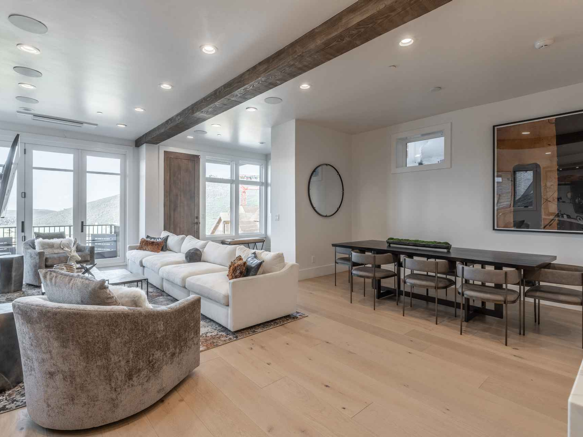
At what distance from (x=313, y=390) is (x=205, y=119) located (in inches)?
165

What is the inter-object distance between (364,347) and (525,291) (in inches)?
70.3

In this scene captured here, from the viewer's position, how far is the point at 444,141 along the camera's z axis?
5222 mm

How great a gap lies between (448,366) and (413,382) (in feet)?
1.45

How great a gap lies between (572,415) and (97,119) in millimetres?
6721

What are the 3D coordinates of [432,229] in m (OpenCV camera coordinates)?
(2.42, 0.20, 5.41)

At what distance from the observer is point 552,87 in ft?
13.6

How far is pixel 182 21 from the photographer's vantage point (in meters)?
2.70

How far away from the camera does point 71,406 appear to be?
1680 millimetres

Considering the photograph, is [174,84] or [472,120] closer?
[174,84]

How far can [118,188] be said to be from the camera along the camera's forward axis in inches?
275

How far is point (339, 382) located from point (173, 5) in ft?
10.5

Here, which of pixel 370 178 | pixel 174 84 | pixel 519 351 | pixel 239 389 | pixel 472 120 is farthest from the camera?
pixel 370 178

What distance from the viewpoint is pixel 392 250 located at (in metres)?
4.02

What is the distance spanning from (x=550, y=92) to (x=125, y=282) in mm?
5908

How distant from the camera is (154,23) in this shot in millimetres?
2705

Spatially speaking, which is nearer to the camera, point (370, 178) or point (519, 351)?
point (519, 351)

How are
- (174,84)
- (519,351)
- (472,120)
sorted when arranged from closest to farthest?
(519,351)
(174,84)
(472,120)

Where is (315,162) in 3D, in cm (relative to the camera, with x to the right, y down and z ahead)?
(44, -103, 581)

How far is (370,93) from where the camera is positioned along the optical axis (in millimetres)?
4324

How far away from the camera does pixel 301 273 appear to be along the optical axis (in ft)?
18.2

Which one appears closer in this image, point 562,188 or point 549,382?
point 549,382

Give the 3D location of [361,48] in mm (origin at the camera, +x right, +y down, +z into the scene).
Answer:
(695, -1692, 3120)
